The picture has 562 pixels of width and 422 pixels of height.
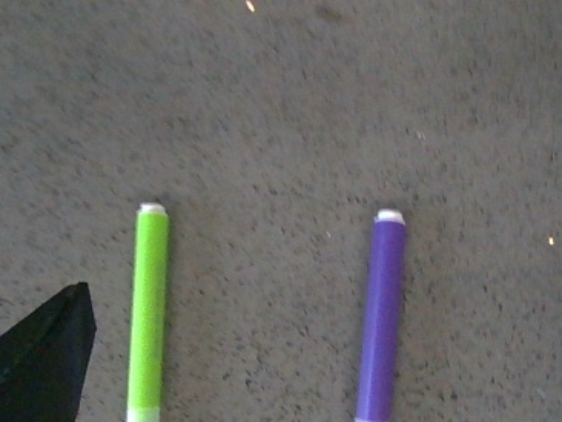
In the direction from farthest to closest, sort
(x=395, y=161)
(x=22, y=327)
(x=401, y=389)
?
1. (x=395, y=161)
2. (x=401, y=389)
3. (x=22, y=327)

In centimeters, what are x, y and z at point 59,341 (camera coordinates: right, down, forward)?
(-3.1, 1.8, 8.7)

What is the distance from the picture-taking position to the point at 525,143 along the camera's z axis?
0.309 meters

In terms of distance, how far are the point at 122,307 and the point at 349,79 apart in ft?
0.546

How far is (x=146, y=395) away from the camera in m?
0.285

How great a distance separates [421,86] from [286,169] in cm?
8.4

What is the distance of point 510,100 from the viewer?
31.6cm

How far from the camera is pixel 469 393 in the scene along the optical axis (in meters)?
0.282

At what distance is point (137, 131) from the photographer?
1.076ft

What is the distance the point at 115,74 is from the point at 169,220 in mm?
92

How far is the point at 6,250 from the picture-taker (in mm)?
316

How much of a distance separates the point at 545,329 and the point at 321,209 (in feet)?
0.388

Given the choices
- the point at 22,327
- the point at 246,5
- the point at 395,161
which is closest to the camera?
the point at 22,327

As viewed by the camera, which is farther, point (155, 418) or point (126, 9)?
point (126, 9)

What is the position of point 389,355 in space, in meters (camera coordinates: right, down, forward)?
(0.049, 0.065, 0.281)

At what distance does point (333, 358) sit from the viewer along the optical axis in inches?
11.43

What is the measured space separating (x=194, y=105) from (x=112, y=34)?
2.66 inches

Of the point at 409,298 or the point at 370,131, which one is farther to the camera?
the point at 370,131

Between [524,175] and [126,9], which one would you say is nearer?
[524,175]

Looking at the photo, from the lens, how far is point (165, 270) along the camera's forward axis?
30.3 cm

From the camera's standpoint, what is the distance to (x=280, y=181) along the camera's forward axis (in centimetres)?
31.5

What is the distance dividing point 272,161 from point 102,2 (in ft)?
0.468

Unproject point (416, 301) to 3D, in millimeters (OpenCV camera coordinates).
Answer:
(64, 43, 294)
